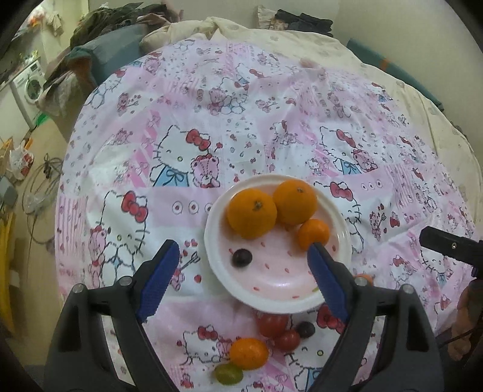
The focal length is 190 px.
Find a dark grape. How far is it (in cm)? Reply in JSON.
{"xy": [241, 257], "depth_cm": 21.5}
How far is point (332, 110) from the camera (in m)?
0.405
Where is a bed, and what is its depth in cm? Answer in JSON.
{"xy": [302, 45], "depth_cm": 82.0}
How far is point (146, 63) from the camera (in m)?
0.334
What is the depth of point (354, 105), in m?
0.465
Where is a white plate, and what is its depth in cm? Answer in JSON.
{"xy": [211, 241], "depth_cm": 21.5}
